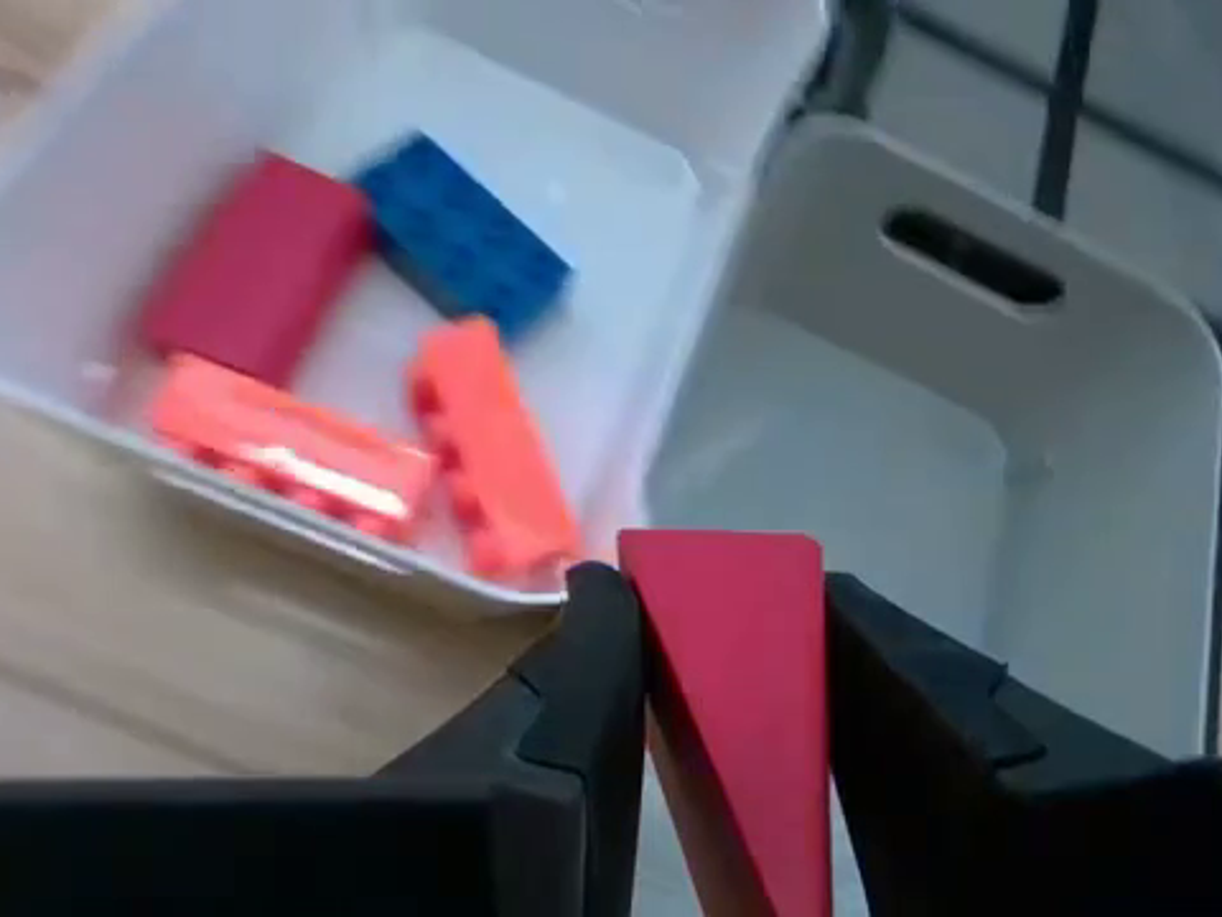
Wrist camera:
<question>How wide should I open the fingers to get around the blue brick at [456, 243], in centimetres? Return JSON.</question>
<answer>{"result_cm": 3.6}</answer>
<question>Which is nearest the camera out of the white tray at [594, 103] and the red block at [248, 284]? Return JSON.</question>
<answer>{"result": "red block"}</answer>
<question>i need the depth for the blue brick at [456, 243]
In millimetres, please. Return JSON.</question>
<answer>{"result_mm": 241}</answer>
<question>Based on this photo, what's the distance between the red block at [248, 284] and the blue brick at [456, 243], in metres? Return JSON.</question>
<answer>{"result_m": 0.058}</answer>
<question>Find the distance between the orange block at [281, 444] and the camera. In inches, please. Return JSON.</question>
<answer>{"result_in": 7.8}</answer>
